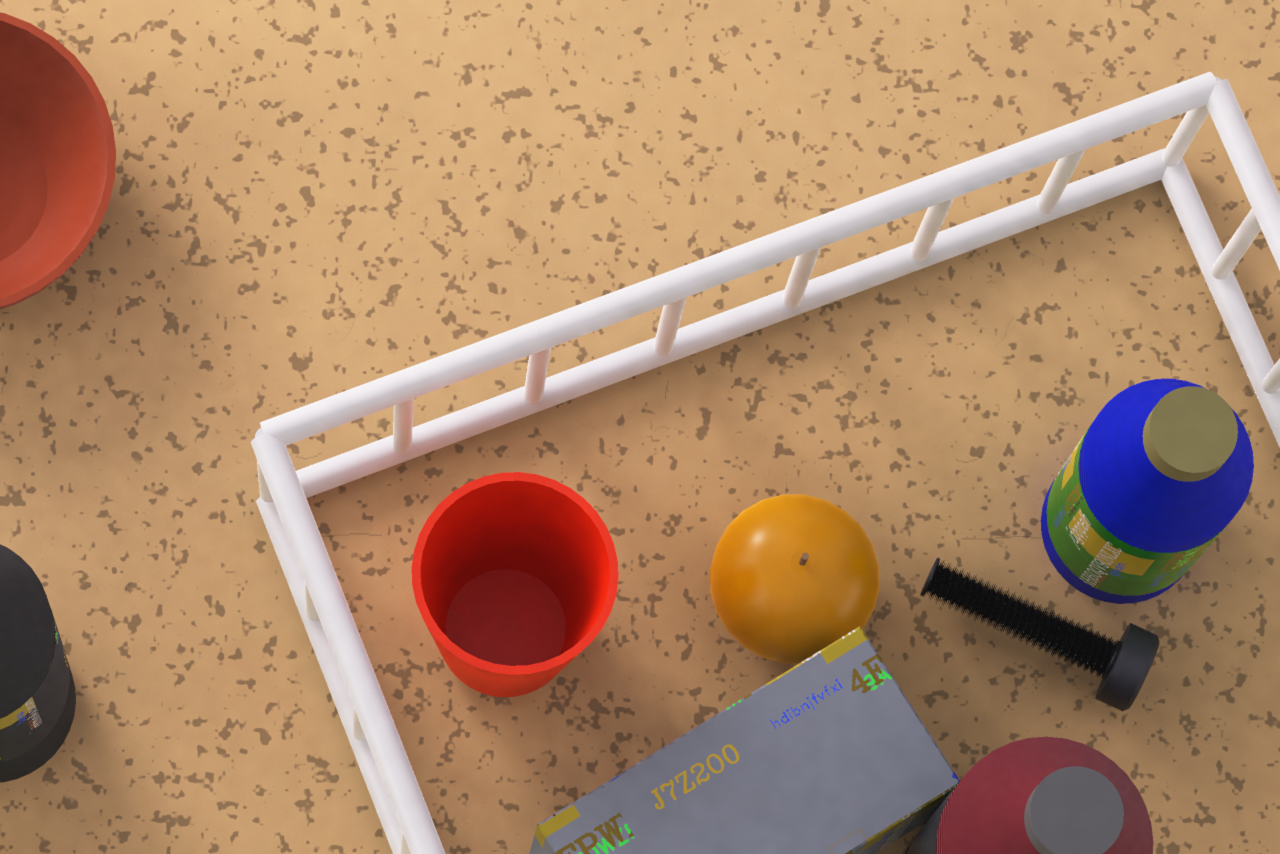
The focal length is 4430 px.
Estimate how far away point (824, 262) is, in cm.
164.6
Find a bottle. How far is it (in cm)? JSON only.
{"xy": [1146, 490], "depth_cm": 150.8}
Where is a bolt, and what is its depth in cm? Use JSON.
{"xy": [1058, 634], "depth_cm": 159.7}
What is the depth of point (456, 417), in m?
1.61
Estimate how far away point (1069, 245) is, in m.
1.65
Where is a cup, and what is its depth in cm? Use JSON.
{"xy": [513, 580], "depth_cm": 160.5}
